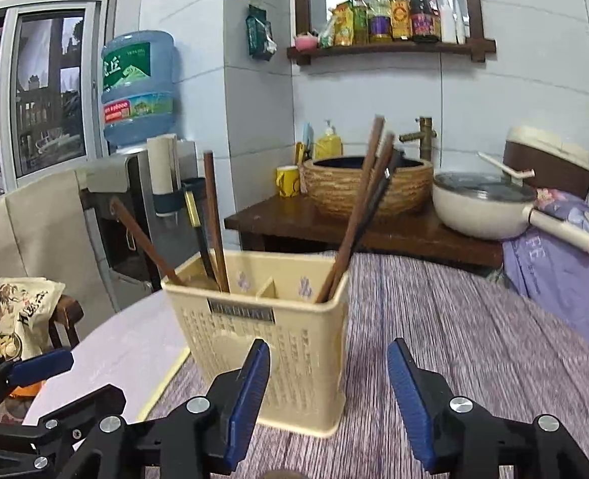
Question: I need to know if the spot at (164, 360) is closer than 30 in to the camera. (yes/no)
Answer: yes

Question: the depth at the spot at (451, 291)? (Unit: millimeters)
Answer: roughly 455 mm

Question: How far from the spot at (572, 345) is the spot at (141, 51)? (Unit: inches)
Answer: roughly 48.5 in

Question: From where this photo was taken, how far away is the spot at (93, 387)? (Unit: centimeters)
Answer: roughly 30.8 cm

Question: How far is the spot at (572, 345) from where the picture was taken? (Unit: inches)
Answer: roughly 10.9 in

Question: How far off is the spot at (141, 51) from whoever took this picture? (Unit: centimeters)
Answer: roughly 75.3 cm

